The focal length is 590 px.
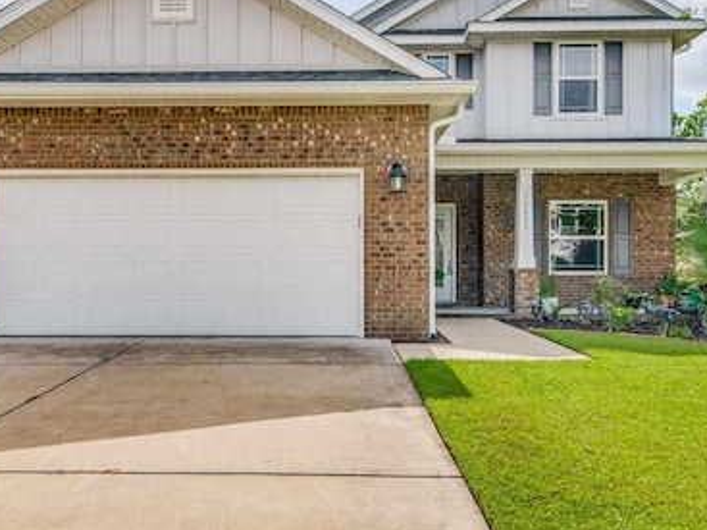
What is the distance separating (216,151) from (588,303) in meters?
8.20

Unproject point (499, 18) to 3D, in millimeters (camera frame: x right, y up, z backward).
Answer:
(2869, 4895, -12034)

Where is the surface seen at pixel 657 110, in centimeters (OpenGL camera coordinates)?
(600, 306, -1224)

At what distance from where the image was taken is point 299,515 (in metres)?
2.72

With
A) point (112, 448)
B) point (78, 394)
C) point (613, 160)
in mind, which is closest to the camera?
point (112, 448)

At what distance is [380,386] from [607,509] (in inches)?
100

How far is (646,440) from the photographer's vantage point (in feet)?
12.8

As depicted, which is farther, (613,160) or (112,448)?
(613,160)

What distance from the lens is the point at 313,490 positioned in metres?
3.00

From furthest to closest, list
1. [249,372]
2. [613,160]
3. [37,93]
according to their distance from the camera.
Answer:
[613,160]
[37,93]
[249,372]

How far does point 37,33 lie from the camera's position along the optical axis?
7.75 meters

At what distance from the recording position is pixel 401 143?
768cm

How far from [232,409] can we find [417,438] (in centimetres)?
145

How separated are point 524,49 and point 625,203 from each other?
375cm

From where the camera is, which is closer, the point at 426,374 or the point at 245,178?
the point at 426,374

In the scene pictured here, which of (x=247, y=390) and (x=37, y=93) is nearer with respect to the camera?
(x=247, y=390)

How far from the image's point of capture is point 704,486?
124 inches

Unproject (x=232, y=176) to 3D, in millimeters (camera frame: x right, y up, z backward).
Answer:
(-1603, 1158, -7658)

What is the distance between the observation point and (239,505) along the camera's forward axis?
2.80m

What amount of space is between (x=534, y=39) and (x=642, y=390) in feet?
29.3

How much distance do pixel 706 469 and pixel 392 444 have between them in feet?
5.67

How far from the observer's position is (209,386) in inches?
200

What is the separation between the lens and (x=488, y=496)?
294cm
